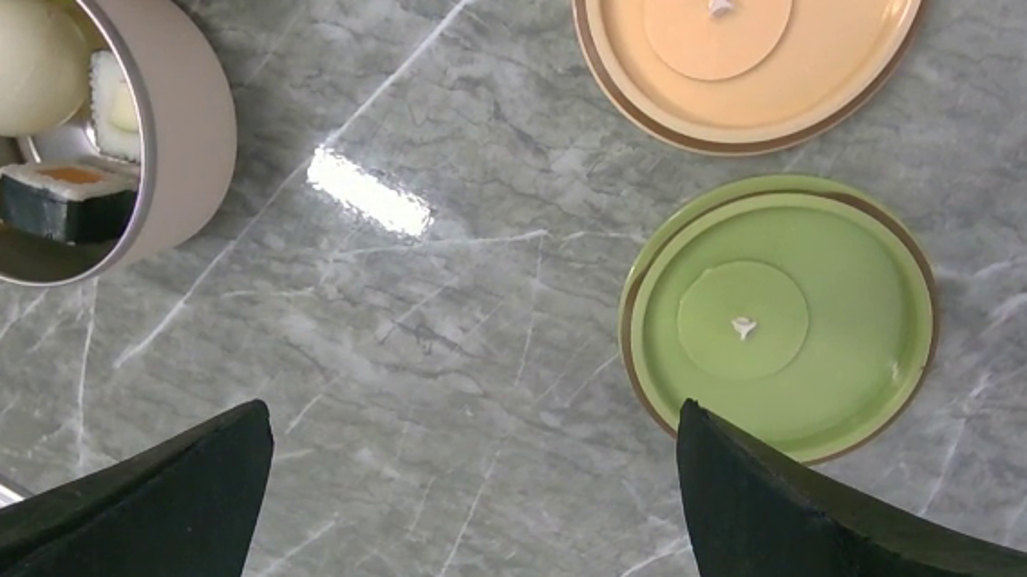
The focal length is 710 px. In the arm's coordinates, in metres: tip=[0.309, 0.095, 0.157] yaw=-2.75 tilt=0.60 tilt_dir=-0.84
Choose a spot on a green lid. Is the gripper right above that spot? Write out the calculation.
Green lid: pixel (780, 304)
Spot straight below the gripper: (564, 267)
Error right in the image: about 0.081 m
Error up in the image: about -0.008 m
Image right, in the arm's axes = (cos(yaw), sin(yaw)) = (cos(-2.75), sin(-2.75)) = (-0.924, -0.382)
Image up, in the arm's axes = (-sin(yaw), cos(yaw)) = (0.382, -0.924)
Move = error right * image right + error up * image up = 0.081 * (-0.924, -0.382) + (-0.008) * (0.382, -0.924) = (-0.078, -0.024) m
Target = tip + move = (0.309, 0.095) + (-0.078, -0.024) = (0.231, 0.071) m
Length of the move = sqrt((-0.078)^2 + (-0.024)^2) = 0.082 m
Lined up (within 0.02 m)? 0.082 >= 0.02, so no
